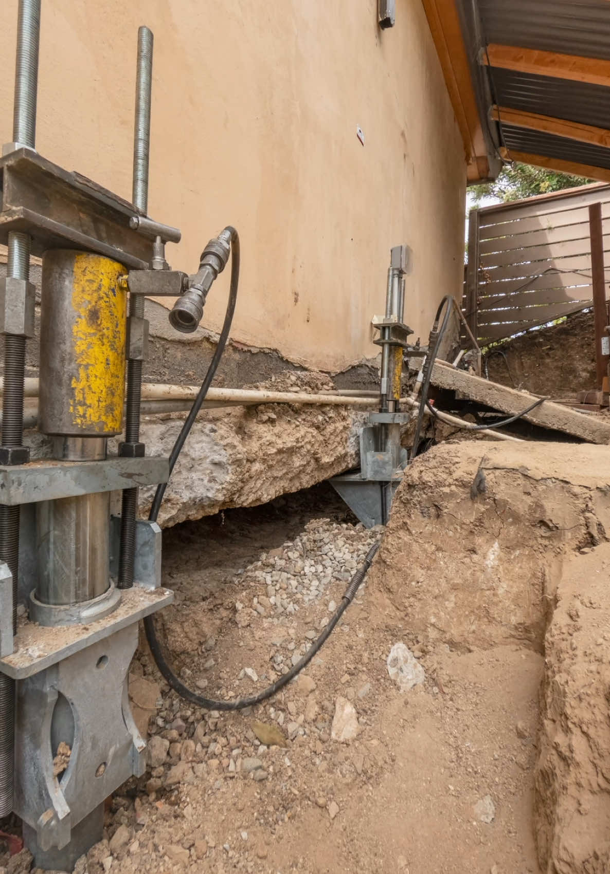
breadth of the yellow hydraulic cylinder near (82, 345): 3.5 inches
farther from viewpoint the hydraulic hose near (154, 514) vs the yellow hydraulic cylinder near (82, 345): the hydraulic hose
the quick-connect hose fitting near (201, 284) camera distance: 23.9 inches
